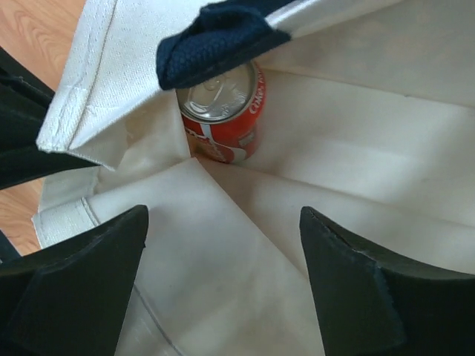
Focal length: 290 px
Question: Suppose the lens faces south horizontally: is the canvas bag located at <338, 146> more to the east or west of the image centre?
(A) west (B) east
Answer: (A)

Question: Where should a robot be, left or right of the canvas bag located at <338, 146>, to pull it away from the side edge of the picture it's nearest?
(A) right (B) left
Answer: (B)

